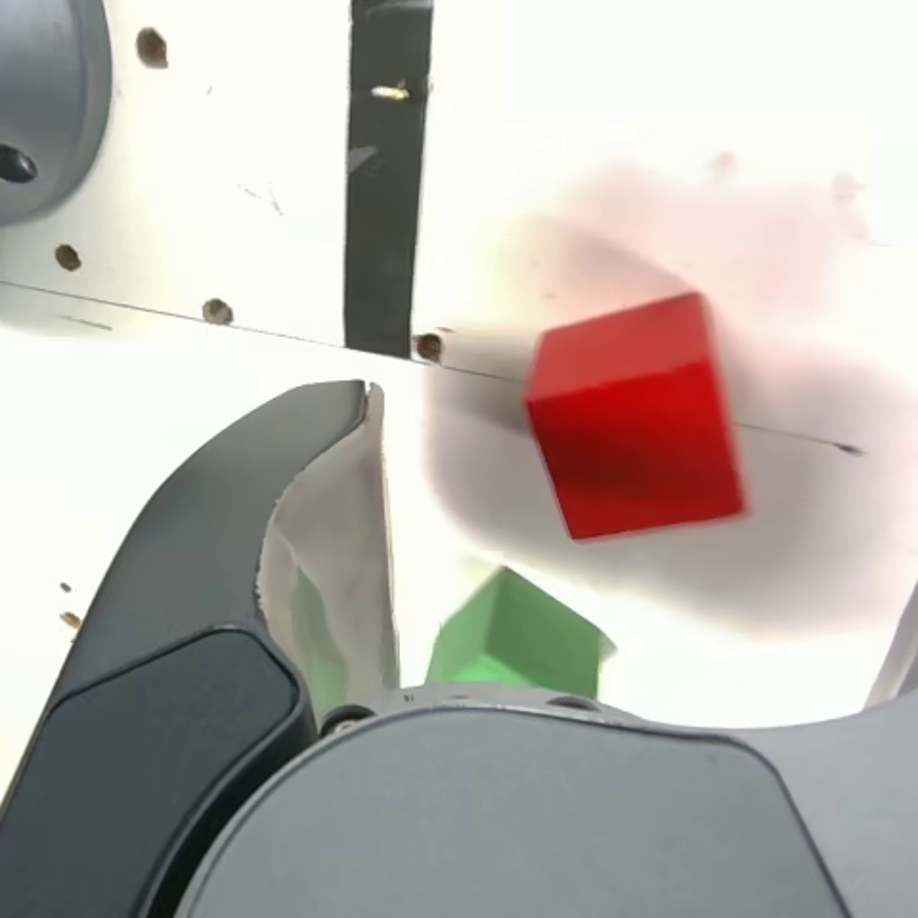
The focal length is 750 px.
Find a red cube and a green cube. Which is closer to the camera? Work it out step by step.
Red cube: at (639, 414), depth ~ 15.9 cm
Green cube: at (521, 643), depth ~ 22.2 cm
Comparison: 15.9 < 22.2
Closer to the camera: red cube
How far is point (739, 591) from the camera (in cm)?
22.2
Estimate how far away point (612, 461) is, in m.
0.167
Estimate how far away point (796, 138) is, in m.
0.157
